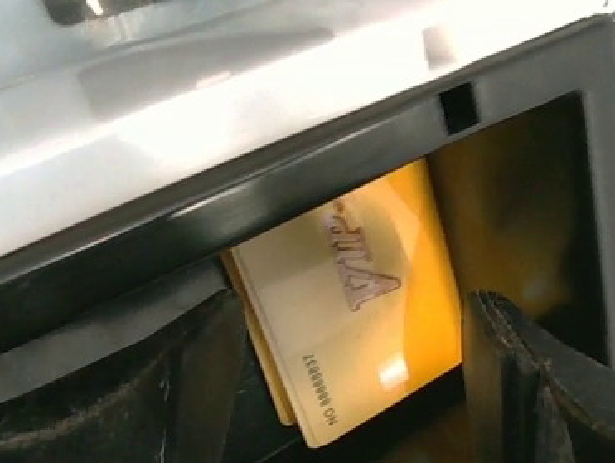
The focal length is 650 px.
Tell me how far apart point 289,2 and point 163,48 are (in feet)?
0.115

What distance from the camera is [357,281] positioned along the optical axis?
6.77 inches

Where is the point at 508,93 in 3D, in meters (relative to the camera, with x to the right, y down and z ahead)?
(0.032, -0.022, 0.100)

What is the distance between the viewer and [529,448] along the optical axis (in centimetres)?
8.8

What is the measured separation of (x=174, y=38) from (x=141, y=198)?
0.238 ft

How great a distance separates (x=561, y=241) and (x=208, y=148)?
0.258 feet

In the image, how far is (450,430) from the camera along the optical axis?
0.599ft

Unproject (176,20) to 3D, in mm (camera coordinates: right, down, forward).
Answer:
(-29, -47, 150)

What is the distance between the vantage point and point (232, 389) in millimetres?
142

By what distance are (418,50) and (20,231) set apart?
0.058 metres

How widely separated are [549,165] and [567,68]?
0.024 m

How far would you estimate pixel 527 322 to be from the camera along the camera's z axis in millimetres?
114

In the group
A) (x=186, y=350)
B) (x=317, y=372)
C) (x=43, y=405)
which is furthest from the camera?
(x=317, y=372)

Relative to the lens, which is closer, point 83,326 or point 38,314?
point 38,314

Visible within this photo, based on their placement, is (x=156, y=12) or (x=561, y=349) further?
(x=156, y=12)

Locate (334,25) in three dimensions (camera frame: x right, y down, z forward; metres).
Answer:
(0.004, -0.033, 0.104)

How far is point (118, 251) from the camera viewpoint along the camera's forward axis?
3.35 inches

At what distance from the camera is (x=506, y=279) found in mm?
159

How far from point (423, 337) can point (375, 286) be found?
0.99 inches

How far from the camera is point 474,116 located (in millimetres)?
99

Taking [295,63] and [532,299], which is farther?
[532,299]

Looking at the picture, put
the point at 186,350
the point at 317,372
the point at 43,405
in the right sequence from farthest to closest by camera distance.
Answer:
the point at 317,372, the point at 186,350, the point at 43,405

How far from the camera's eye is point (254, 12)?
15.4 centimetres
